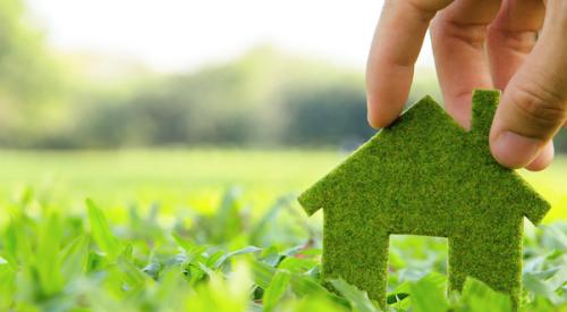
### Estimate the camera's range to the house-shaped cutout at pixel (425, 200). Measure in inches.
Depth: 15.1 in.

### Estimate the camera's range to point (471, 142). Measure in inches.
Depth: 15.2 in.

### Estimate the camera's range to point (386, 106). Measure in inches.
Depth: 15.7 in.

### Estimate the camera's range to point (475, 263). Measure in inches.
Depth: 15.0 in.

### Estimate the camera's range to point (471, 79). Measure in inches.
Depth: 19.3 in.

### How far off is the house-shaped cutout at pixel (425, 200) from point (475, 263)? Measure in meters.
I get 0.029 m.

